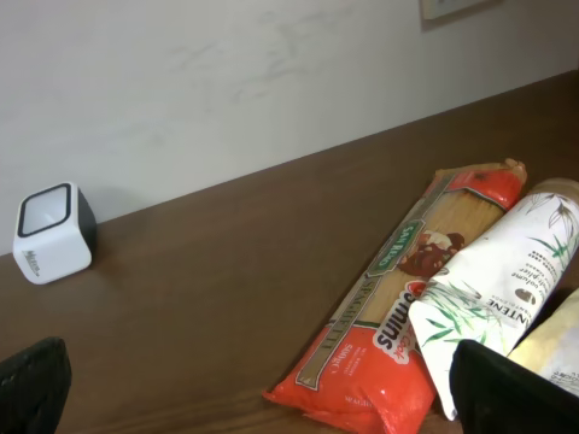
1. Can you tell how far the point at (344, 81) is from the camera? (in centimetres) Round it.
Around 59 centimetres.
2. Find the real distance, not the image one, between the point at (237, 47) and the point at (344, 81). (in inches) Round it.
About 6 inches, straight-line.
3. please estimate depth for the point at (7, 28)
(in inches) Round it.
Depth: 19 inches.
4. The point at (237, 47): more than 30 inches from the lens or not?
no
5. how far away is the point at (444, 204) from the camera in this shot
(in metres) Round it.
Roughly 0.35 metres from the viewpoint.
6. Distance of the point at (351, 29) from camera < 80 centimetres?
yes
